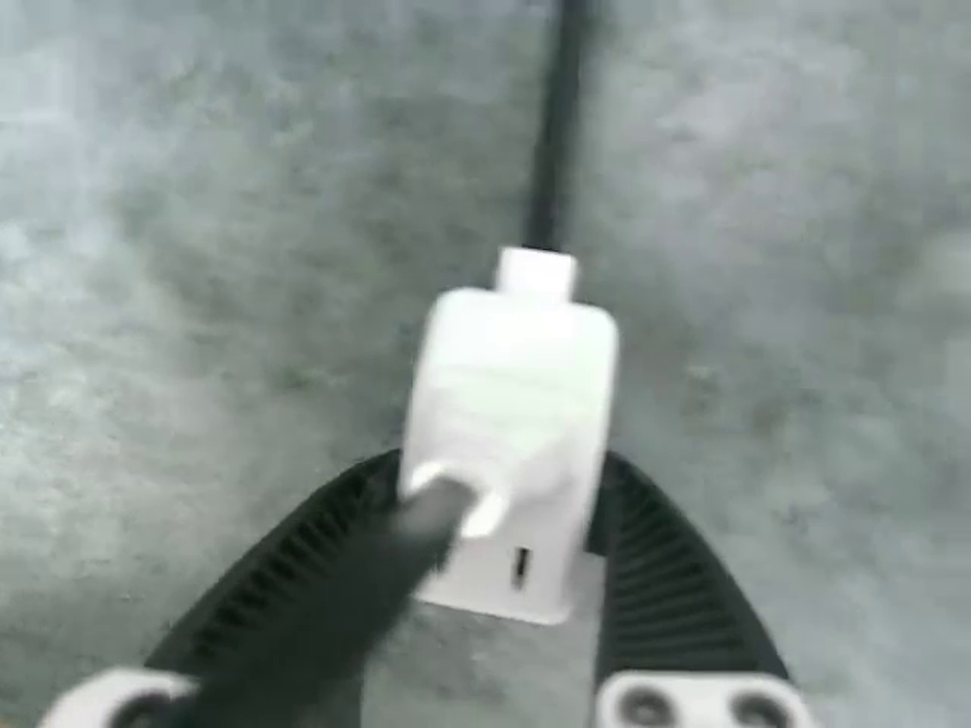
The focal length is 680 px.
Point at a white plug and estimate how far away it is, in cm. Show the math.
Position in the image: (518, 363)
Endpoints: (477, 610), (536, 253)
Apparent size = √((536 − 477)² + (610 − 253)²) = 362 px
True size ≈ 5.8 cm
Distance = focal length × true size / apparent size = 680 × 5.8 / 362 = 10.9 cm
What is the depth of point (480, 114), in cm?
11.3
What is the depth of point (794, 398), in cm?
12.1
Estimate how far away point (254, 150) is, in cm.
11.6
